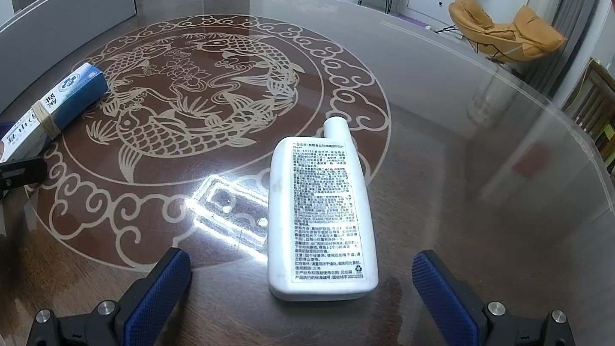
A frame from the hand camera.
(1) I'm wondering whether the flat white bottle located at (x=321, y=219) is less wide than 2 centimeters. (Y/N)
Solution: N.
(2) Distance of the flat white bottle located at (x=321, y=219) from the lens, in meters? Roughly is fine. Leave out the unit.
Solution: 0.12
